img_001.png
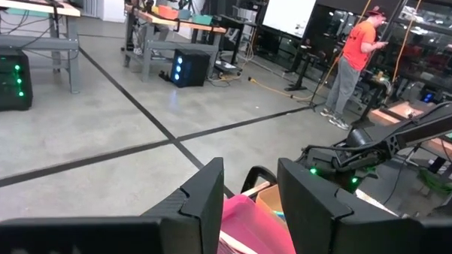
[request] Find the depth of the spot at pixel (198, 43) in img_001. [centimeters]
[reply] roughly 352 cm
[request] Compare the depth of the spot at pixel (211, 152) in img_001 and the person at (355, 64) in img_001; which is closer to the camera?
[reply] the spot at pixel (211, 152) in img_001
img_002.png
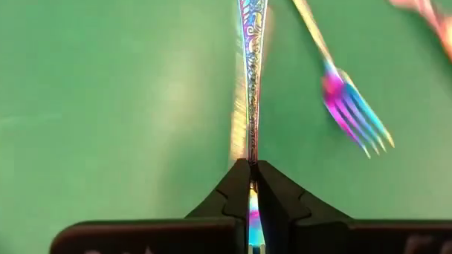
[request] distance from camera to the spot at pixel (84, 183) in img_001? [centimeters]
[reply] roughly 163 cm
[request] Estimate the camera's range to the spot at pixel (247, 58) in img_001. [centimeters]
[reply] roughly 574 cm
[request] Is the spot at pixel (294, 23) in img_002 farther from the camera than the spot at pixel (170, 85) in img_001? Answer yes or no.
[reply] no
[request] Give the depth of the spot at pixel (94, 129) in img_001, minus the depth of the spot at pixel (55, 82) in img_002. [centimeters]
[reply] 200 cm
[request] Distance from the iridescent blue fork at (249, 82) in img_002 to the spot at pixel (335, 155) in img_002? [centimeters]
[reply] roughly 8 cm
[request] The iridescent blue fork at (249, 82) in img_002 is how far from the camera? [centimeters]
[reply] roughly 16 cm
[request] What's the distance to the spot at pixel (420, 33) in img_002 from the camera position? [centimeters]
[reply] roughly 16 cm
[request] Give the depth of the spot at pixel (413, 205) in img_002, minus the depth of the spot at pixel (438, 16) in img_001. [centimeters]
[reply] -362 cm
